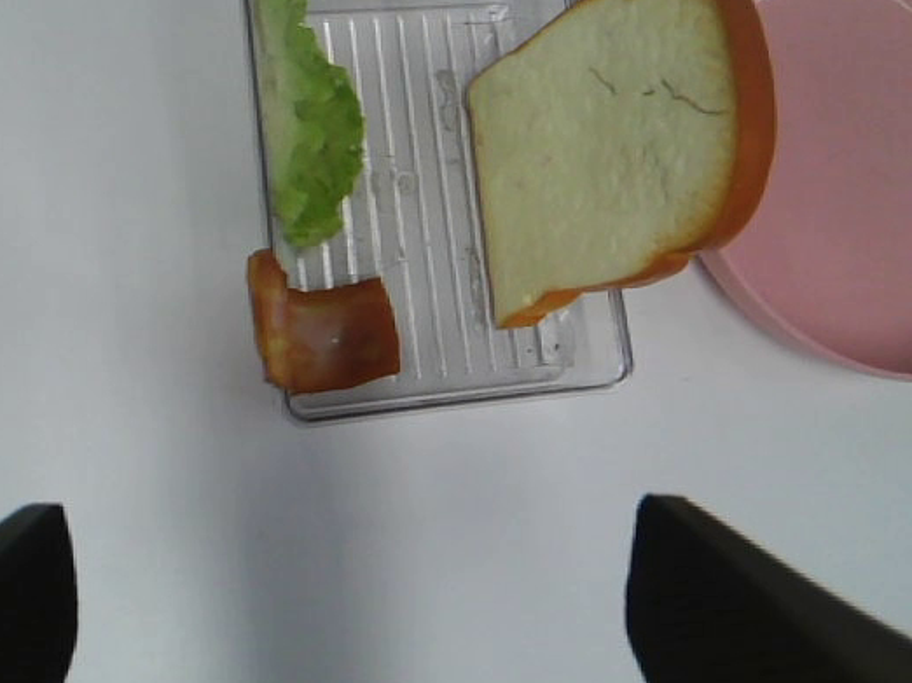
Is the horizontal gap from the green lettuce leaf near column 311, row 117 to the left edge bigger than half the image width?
no
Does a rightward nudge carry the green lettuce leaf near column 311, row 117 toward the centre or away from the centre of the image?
toward the centre
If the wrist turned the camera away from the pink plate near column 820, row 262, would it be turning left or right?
left
